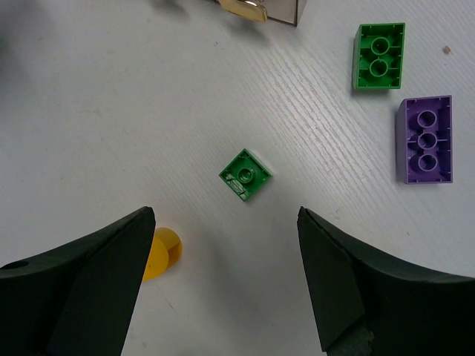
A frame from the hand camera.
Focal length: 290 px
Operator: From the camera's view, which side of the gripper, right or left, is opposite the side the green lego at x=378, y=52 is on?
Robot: Left.
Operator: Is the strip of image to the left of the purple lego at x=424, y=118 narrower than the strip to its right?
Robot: No.
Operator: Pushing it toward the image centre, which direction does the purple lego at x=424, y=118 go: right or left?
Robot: Left.
